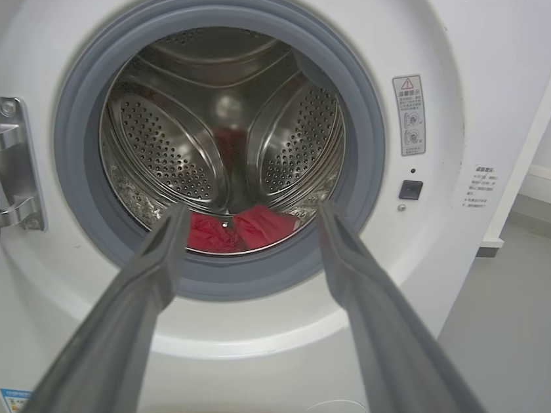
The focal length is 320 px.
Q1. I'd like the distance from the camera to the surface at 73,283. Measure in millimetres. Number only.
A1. 387

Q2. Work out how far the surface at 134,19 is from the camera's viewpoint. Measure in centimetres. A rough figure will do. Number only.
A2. 27

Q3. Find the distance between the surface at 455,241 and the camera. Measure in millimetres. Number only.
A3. 387

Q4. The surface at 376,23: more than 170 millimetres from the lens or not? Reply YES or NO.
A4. YES

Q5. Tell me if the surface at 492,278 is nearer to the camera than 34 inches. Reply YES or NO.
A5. NO

